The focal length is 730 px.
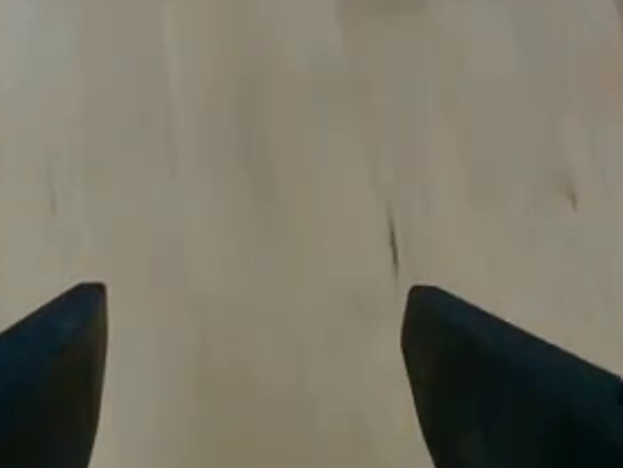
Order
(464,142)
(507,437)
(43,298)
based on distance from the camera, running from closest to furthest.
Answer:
(507,437) → (43,298) → (464,142)

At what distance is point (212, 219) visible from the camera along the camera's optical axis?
35.5 cm

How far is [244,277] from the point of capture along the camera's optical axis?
1.141 ft

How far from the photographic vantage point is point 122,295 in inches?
13.42

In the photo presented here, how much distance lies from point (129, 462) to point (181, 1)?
0.784 feet

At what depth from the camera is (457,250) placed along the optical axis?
359 millimetres

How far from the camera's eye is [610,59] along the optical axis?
15.46 inches

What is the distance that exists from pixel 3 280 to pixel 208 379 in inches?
4.37

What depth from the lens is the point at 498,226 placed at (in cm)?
36.4

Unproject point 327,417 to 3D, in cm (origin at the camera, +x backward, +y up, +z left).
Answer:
(-33.3, -8.1, -0.6)

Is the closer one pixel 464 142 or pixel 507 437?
pixel 507 437

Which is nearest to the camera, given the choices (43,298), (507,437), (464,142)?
(507,437)

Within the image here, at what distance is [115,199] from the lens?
1.161 ft

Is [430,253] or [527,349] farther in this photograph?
[430,253]

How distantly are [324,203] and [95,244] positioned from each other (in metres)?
0.114

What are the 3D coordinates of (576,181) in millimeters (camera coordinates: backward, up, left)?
(-373, 26, -125)

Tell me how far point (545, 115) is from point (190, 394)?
0.221 metres

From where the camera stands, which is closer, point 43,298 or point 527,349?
point 527,349

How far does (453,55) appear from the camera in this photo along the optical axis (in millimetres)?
388

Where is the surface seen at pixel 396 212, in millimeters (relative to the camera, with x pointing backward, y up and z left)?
(-362, 11, -39)

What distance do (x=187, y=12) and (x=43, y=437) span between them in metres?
0.346

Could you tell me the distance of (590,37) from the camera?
1.299 feet

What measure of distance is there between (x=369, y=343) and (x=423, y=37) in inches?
6.40
